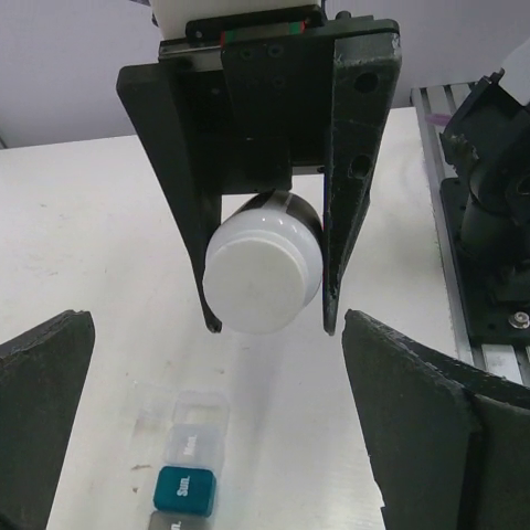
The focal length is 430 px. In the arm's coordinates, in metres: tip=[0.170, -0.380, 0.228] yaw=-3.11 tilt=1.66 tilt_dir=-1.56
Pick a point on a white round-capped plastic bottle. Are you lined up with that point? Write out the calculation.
White round-capped plastic bottle: at (264, 254)
Going straight down, the gripper lands at: (287, 505)
Gap right in the picture ≈ 0.020 m, ignoring height (the point only appears left of the landing spot because of the viewpoint)
Gap up in the picture ≈ 0.024 m
Picture right, in the arm's axes = (cos(yaw), sin(yaw)) = (cos(-3.11), sin(-3.11)) = (-1.000, -0.032)
Picture up, in the arm's axes = (-sin(yaw), cos(yaw)) = (0.032, -1.000)
Move = gap right · picture right + gap up · picture up = 0.020 · (-1.000, -0.032) + 0.024 · (0.032, -1.000) = (-0.019, -0.025) m
Target = tip + move = (0.170, -0.380) + (-0.019, -0.025) = (0.151, -0.405) m
Length of the move = √((-0.019)² + (-0.025)²) = 0.031 m
Lined up (within 0.02 m)? 0.031 ≥ 0.02, so no
